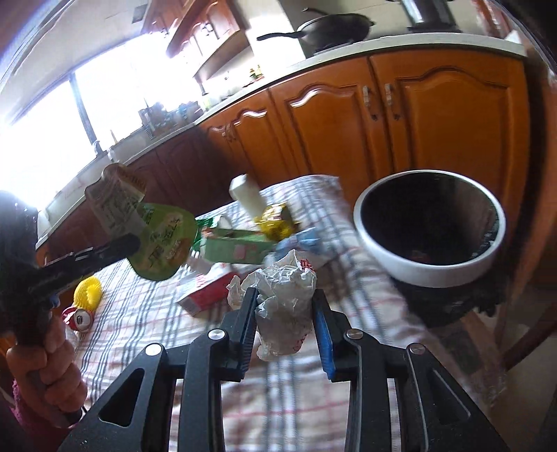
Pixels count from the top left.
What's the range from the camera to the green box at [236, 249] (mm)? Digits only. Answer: 258
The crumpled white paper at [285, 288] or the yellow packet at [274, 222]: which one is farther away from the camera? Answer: yellow packet
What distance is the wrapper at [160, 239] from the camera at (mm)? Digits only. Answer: 159
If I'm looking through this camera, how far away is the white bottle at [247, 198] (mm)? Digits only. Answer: 340
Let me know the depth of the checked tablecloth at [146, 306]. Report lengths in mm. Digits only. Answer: 296
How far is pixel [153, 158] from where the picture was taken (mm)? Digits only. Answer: 1244
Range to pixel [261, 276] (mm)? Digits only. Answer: 121
